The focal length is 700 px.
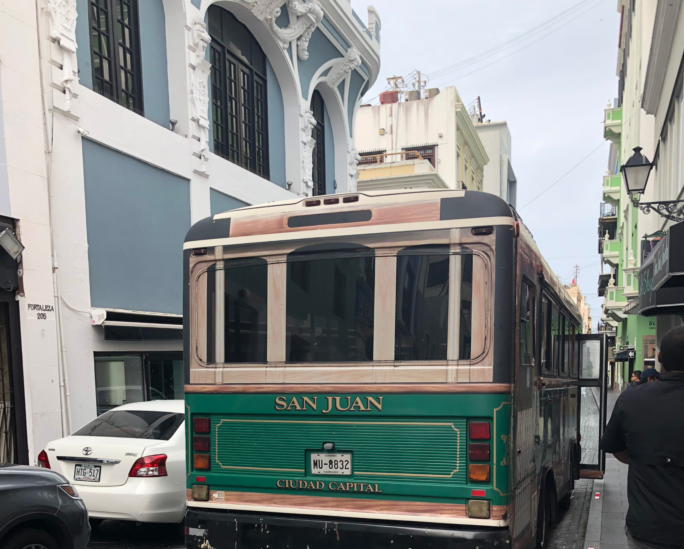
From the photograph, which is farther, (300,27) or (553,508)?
(300,27)

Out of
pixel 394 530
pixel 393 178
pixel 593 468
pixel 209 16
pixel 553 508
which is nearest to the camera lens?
pixel 394 530

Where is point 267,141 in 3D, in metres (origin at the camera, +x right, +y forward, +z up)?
(-1.92, 18.06, 3.41)

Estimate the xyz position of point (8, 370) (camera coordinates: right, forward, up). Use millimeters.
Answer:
(-4492, 9484, -1290)

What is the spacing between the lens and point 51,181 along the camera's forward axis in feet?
33.8

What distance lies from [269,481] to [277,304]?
51.4 inches

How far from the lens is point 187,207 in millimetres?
13906

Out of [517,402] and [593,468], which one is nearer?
[517,402]

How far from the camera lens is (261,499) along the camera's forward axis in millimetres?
5219

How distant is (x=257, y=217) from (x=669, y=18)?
10.4 meters

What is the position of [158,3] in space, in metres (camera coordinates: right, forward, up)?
(-3.58, 13.73, 5.28)

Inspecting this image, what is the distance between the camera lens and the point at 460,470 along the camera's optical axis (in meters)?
4.69

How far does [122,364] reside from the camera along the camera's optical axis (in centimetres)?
1192

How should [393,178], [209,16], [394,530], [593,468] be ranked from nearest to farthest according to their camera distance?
[394,530] → [593,468] → [209,16] → [393,178]

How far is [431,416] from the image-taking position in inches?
188

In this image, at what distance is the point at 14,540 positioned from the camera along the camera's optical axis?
499 centimetres

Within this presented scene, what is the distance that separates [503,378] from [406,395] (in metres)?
0.67

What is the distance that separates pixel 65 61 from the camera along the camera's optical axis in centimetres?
1059

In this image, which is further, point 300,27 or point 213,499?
point 300,27

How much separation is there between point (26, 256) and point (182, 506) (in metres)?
4.77

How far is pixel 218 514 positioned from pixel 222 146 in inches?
461

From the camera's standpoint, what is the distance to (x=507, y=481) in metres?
4.64

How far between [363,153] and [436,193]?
3262 centimetres
